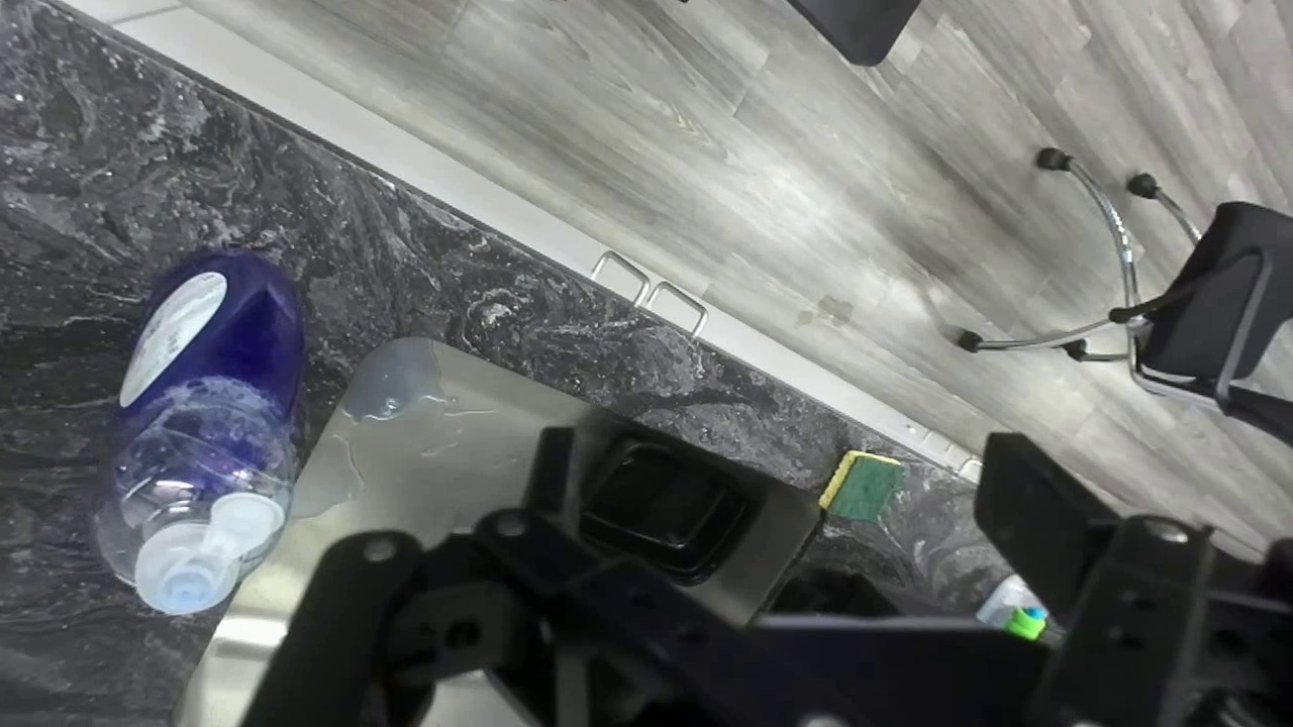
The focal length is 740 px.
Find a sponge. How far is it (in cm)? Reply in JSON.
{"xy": [869, 473], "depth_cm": 81.2}
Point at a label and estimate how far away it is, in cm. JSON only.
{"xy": [190, 304], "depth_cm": 36.3}
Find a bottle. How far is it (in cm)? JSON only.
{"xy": [195, 483], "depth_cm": 26.4}
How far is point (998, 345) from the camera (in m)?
2.266
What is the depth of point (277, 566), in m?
0.586
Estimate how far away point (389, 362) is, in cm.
52.9
